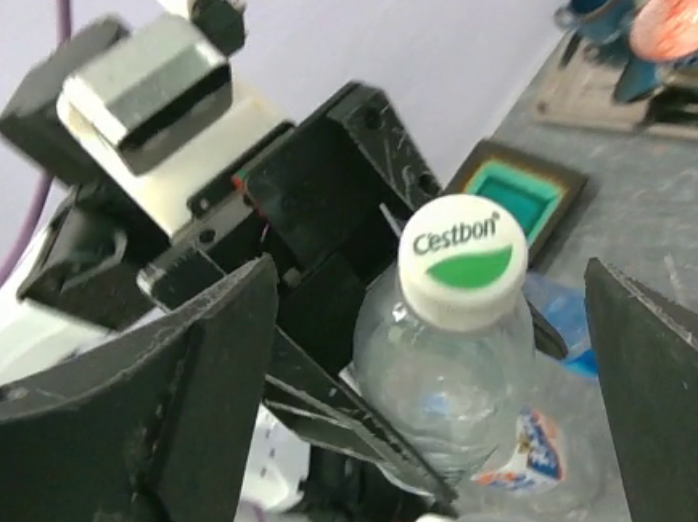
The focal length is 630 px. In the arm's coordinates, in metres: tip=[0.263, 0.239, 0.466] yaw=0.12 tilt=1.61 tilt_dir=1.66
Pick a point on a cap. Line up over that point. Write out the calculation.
Cap: at (462, 264)
Where the gripper would land: (431, 273)
Offset right in the image ≈ 0.006 m
Offset up in the image ≈ 0.002 m
Image right, in the arm's axes = (cos(yaw), sin(yaw)) = (cos(0.12), sin(0.12)) = (0.993, 0.120)
Image up, in the arm's axes = (-sin(yaw), cos(yaw)) = (-0.120, 0.993)
Move = offset right × image right + offset up × image up = 0.006 × (0.993, 0.120) + 0.002 × (-0.120, 0.993) = (0.006, 0.003) m
New position = tip + move = (0.263, 0.239) + (0.006, 0.003) = (0.269, 0.242) m
Length of the move = √(0.006² + 0.003²) = 0.007 m
Already lined up (within 0.02 m)? 0.007 < 0.02, so yes
